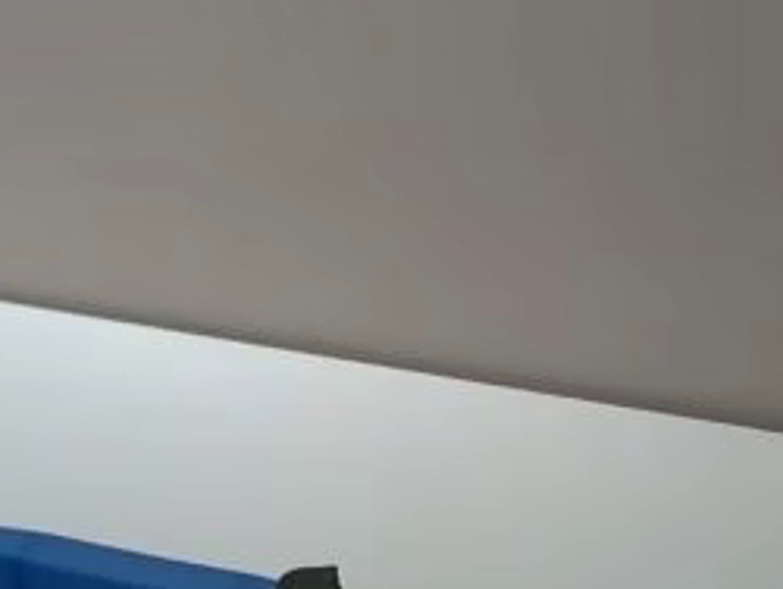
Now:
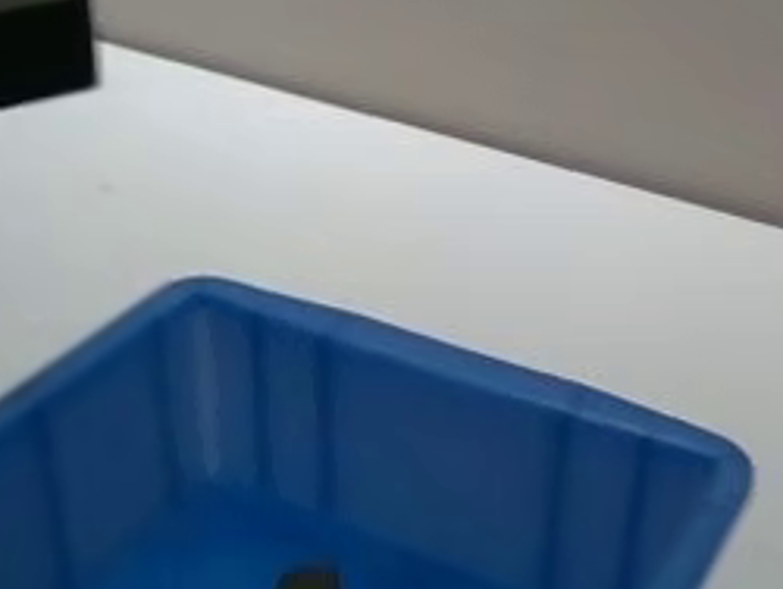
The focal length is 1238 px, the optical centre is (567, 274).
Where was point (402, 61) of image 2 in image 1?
[158, 271]
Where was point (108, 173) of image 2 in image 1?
out of view
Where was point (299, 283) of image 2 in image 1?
[47, 501]
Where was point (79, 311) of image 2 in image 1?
out of view
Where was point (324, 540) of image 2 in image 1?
out of view
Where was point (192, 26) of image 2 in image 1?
out of view
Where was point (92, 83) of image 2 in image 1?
out of view
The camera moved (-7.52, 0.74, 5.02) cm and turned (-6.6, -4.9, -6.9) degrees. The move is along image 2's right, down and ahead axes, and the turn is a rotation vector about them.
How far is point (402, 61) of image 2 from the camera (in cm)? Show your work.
Match in image 1: (158, 271)
Lens distortion: small
With the camera's turn undone = (158, 271) rotated by (6.6, 4.9, 6.9) degrees = (281, 87)
Disparity in x = 281 − 402 = -121 px
Pixels from centre = 281 − 567 = -286 px
Depth = (focal length × move right − pixels from centre × move ahead) / disparity = (1238 × (-7.52) − (-286) × 5.02) / (-121) = (-9309.76 − (-1435.72)) / (-121) = -7874.04 / (-121) = 65.1 cm
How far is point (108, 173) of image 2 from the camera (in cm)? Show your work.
Match in image 1: out of view, so can't triangulate
Estimated depth ≈ 57.1 cm
